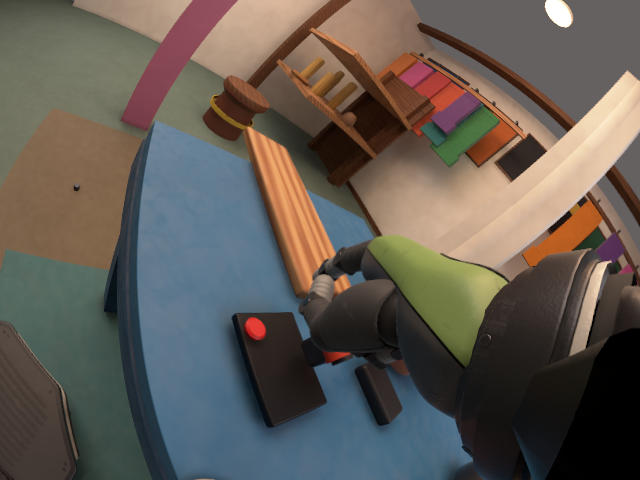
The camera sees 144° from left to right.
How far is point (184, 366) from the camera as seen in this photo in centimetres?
21.2

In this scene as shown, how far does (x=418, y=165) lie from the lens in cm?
376.9

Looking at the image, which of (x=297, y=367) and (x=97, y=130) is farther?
(x=97, y=130)

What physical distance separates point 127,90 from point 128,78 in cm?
25.2

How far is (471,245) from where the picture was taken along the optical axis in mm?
1383

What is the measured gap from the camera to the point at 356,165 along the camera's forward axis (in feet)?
11.885

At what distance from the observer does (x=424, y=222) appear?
140.49 inches

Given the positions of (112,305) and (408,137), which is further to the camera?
(408,137)

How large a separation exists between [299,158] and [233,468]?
11.644 feet

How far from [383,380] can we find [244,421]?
0.273 metres

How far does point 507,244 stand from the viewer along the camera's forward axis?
1.245 m

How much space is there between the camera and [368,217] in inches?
162.89

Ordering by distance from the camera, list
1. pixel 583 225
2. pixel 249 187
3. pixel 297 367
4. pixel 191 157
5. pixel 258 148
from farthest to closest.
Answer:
1. pixel 583 225
2. pixel 258 148
3. pixel 249 187
4. pixel 191 157
5. pixel 297 367

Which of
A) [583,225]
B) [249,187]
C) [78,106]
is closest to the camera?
[249,187]

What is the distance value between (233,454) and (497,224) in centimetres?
164.6

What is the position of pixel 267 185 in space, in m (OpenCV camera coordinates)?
(-0.110, -0.115, 0.521)

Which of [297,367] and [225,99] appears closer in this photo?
[297,367]

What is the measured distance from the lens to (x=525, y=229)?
1.182 m

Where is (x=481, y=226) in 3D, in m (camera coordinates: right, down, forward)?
(1.004, -0.084, 1.367)

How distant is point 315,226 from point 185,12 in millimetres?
1471

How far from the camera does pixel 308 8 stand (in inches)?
107.32

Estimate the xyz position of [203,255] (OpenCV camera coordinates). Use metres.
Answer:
(-0.158, 0.021, 0.321)

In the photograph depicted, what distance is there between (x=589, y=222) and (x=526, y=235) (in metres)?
1.872
